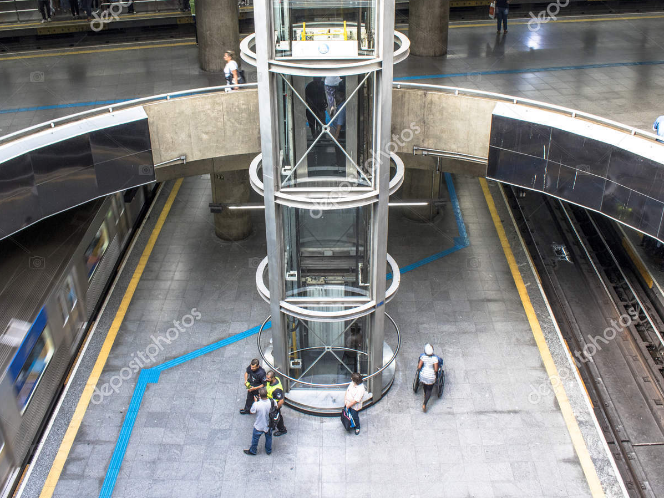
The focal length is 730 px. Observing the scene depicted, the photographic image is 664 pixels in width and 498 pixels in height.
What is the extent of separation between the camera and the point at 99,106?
60.6 feet

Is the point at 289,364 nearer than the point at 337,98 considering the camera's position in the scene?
No

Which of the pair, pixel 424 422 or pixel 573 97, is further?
pixel 573 97

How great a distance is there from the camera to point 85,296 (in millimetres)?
17673

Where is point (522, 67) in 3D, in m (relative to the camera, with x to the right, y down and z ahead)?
(5.67, -5.40, 21.71)

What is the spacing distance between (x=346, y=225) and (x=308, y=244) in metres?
0.89

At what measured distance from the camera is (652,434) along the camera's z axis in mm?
15518

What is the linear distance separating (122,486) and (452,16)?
2099cm

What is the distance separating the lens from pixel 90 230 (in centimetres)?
1760

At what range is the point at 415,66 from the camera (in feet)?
71.7

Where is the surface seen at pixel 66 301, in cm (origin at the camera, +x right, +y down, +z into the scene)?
(-595, 119, 1613)

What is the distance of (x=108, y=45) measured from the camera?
2402 cm

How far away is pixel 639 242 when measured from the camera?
20.2 metres

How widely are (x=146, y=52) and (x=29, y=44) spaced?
4678mm

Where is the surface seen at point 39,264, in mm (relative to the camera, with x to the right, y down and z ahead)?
(-6410, 347, 15786)

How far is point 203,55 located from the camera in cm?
2116

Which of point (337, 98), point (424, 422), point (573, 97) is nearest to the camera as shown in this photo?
point (337, 98)

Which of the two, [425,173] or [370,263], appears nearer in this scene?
[370,263]

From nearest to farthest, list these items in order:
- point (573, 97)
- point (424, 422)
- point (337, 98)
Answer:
1. point (337, 98)
2. point (424, 422)
3. point (573, 97)

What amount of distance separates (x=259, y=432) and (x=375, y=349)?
3016 millimetres

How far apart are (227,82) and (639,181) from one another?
10.5m

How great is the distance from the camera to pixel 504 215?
76.3 feet

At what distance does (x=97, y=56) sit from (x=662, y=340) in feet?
59.9
